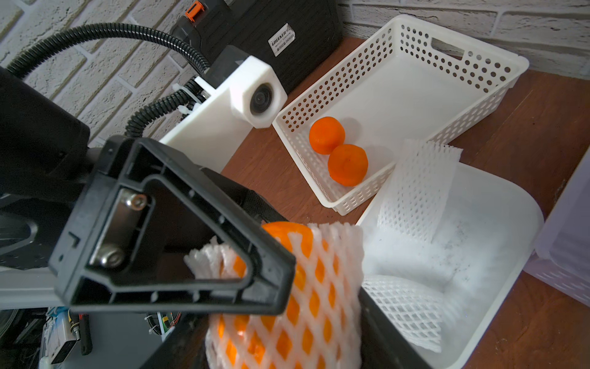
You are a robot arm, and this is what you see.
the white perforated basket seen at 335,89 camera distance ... 48.5 cm
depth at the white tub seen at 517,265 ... 22.0 cm
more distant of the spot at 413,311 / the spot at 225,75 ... the spot at 413,311
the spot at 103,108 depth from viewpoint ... 48.6 cm
